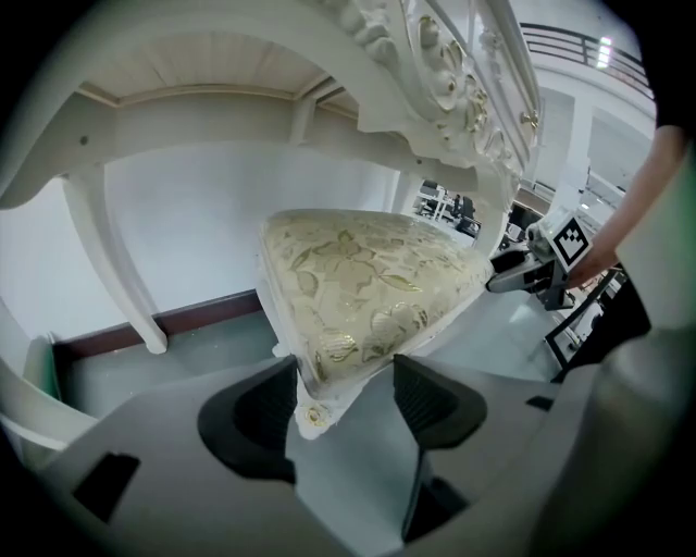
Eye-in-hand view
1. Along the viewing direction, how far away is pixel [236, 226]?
Around 0.378 m
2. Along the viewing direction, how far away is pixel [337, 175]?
Around 0.467 m
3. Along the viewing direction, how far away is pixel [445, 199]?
Around 4.345 m
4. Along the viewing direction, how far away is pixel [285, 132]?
Around 0.296 m
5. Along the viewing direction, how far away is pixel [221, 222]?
Around 0.347 m
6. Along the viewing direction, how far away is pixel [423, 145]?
Around 0.091 m
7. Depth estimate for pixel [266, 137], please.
Around 0.285 m
